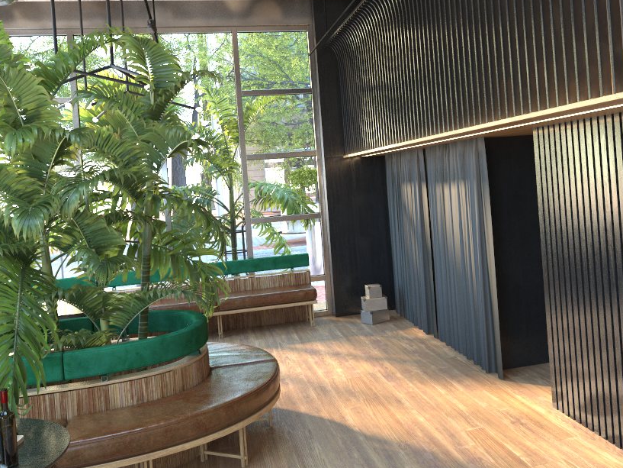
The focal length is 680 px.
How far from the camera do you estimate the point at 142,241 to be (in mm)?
5154

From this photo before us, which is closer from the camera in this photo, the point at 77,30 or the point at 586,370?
the point at 586,370

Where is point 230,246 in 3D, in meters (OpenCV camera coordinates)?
(-1.01, 0.15, 8.75)

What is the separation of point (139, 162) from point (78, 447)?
2100 mm

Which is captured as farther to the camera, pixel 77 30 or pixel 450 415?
pixel 77 30

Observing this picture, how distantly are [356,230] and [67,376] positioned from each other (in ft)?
16.4

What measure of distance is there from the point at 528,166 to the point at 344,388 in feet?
8.18

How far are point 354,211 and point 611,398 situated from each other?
16.4 feet

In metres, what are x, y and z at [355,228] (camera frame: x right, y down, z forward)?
(0.57, -0.07, 8.76)

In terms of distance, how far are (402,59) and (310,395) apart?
3032mm

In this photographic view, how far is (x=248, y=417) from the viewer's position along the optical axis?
4.40m

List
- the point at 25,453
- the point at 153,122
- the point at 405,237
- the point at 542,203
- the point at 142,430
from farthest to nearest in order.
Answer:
the point at 405,237 > the point at 153,122 > the point at 542,203 > the point at 142,430 > the point at 25,453

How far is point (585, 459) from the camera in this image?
399 cm

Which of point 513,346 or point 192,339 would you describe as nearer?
point 192,339

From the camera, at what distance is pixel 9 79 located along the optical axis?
4561mm

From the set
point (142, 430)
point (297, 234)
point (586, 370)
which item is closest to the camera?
point (142, 430)

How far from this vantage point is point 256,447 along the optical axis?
15.6 feet

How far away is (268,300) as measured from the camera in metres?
8.19

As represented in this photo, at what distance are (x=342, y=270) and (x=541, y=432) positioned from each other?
453cm

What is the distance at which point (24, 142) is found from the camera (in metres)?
4.57

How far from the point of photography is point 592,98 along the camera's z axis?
3.10 meters

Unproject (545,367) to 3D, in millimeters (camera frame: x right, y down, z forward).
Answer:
(2031, 1159, 5821)

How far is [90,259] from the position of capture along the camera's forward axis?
463 centimetres
